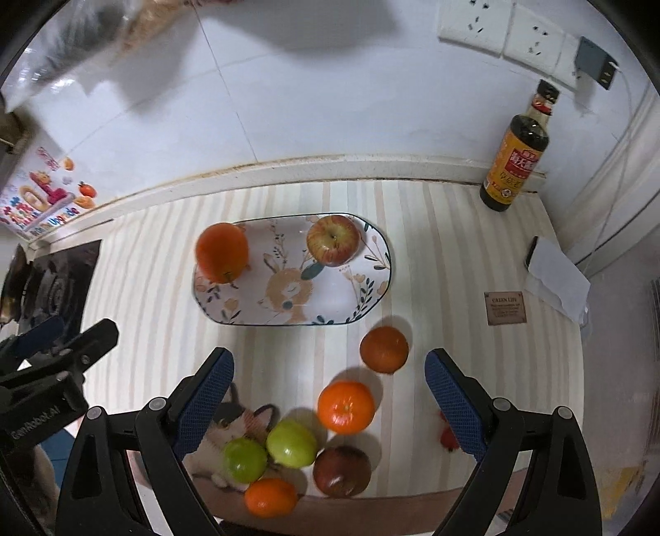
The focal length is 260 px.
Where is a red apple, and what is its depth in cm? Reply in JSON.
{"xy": [333, 239], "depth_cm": 28.8}
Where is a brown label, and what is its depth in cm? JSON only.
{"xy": [505, 308], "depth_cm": 30.1}
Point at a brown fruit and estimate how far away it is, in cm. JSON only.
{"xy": [342, 469], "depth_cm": 20.7}
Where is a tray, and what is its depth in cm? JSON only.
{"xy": [283, 287], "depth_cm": 33.7}
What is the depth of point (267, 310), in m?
0.322
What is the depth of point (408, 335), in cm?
30.4
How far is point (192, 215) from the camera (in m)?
0.416
